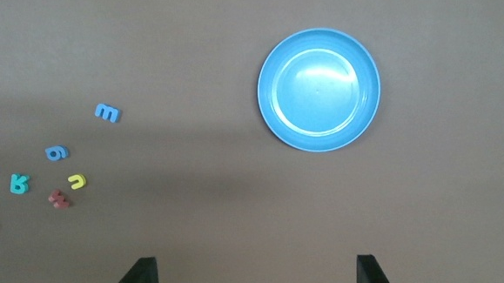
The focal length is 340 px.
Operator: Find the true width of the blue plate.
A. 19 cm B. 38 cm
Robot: A.
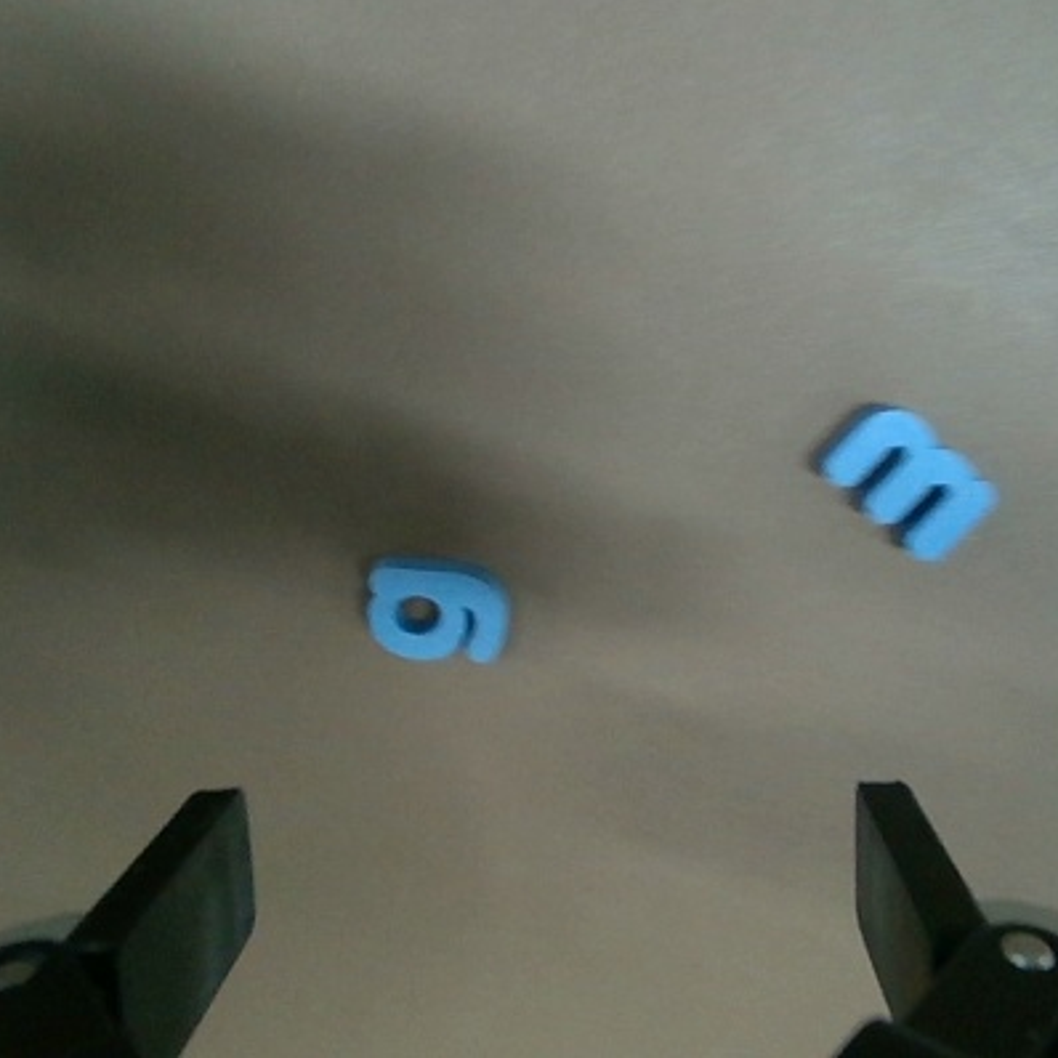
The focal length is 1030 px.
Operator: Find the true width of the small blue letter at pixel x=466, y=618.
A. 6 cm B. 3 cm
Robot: B.
